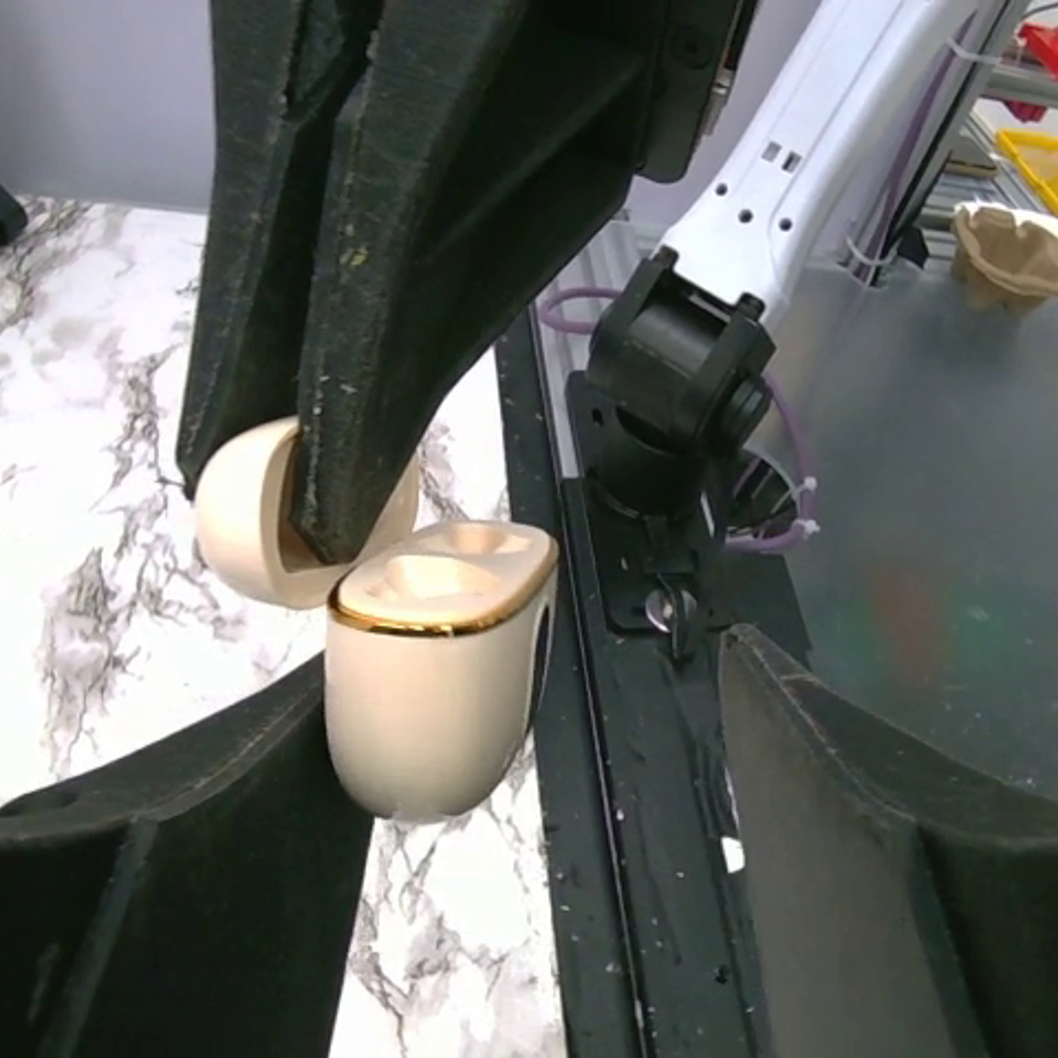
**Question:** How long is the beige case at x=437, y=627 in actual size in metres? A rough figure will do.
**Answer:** About 0.04 m

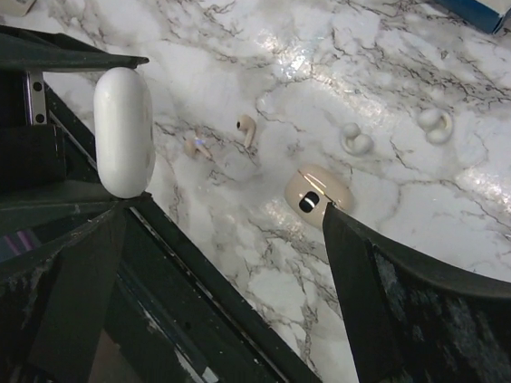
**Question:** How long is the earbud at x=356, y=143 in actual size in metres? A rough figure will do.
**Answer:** About 0.03 m

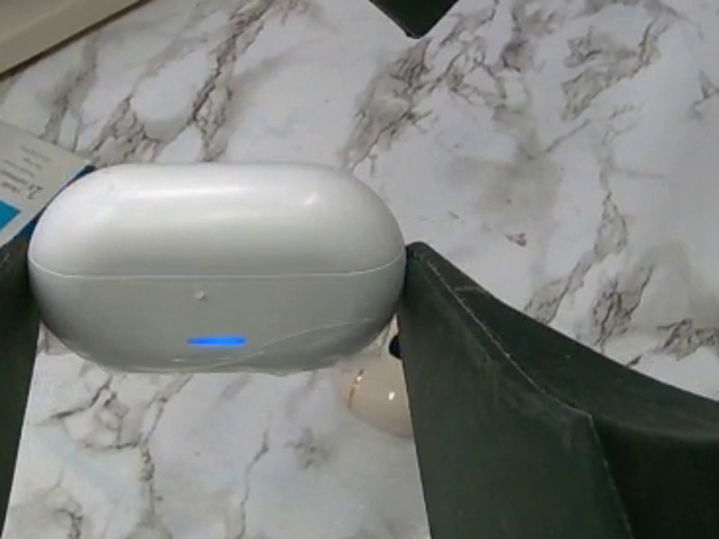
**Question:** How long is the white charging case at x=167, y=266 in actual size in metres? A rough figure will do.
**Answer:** About 0.06 m

